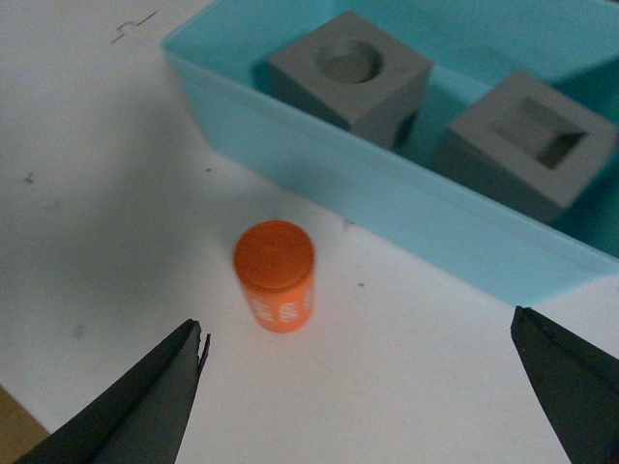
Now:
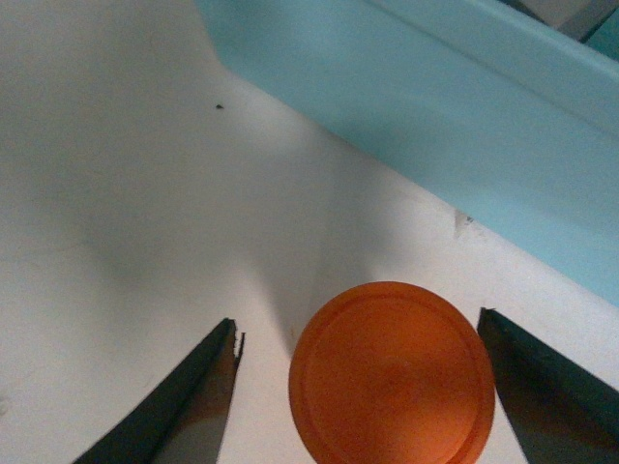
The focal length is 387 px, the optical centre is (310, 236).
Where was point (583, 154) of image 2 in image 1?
[363, 171]
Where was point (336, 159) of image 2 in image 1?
[274, 195]
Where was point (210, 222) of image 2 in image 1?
[202, 230]
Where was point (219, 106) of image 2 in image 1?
[208, 169]
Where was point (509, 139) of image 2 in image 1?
[339, 169]
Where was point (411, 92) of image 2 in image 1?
[297, 152]
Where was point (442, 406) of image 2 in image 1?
[294, 262]
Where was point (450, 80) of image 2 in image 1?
[308, 145]
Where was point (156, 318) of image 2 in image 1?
[170, 282]
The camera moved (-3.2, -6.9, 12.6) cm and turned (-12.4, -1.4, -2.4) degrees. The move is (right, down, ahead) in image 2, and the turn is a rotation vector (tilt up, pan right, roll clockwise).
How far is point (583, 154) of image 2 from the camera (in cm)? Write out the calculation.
Match in image 1: (363, 171)
Lens distortion: small
Without the rotation = (363, 171) rotated by (12.4, 1.4, 2.4) degrees = (381, 82)
Parallax in x = 381 − 583 = -202 px
Pixels from centre = 381 − 310 = 71 px
Depth = (focal length × move right − pixels from centre × move ahead) ÷ parallax = (387 × (-3.2) − 71 × 12.6) ÷ (-202) = (-1238.4 − 894.6) ÷ (-202) = -2133 ÷ (-202) = 10.6 cm
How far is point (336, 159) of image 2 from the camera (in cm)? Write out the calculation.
Match in image 1: (274, 195)
Lens distortion: small
Without the rotation = (274, 195) rotated by (12.4, 1.4, 2.4) degrees = (286, 106)
Parallax in y = 106 − 159 = -53 px
Pixels from centre = 106 − 236 = -130 px
Depth = (focal length × move down − pixels from centre × move ahead) ÷ parallax = (387 × (-6.9) − (-130) × 12.6) ÷ (-53) = (-2670.3 − (-1638)) ÷ (-53) = -1032.3 ÷ (-53) = 19.5 cm
